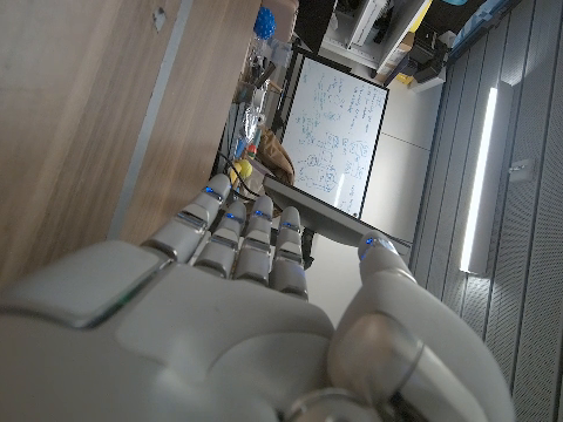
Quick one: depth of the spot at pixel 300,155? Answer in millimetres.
2052mm

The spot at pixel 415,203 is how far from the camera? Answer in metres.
2.362m

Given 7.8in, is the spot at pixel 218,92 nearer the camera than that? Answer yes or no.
No

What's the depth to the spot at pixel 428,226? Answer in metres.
2.172m

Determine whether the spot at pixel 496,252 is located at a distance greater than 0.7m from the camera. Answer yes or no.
Yes

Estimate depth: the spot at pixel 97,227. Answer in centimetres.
20.2cm

